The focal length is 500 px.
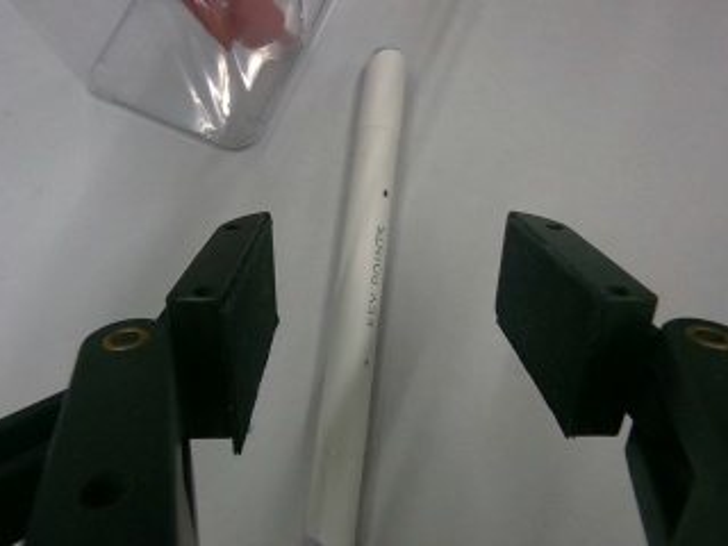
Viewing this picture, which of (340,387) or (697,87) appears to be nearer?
(340,387)

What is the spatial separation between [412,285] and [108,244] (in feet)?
0.302

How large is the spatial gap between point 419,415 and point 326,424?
28 millimetres

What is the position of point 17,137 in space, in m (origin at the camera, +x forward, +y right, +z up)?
(0.152, -0.109, 0.042)

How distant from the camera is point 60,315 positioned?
0.141m

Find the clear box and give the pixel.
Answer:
[180,78]

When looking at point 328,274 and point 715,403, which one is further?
point 328,274

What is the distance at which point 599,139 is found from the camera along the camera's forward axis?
160 millimetres

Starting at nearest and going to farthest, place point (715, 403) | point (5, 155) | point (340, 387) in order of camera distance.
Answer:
point (715, 403) → point (340, 387) → point (5, 155)

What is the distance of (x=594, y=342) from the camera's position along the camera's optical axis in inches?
3.03

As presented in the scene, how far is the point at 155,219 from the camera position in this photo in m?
0.148

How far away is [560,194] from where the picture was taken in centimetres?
15.6

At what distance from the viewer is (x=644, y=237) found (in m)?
0.154

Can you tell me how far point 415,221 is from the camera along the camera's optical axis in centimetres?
15.2

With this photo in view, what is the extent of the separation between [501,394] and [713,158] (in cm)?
10.4

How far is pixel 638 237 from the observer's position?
6.06 inches

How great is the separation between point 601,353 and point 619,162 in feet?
0.342

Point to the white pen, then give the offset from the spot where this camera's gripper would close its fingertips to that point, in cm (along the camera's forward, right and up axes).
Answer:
[362,308], offset (2.2, -0.8, -0.7)

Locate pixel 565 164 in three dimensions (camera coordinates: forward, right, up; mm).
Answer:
(158, 64, 34)
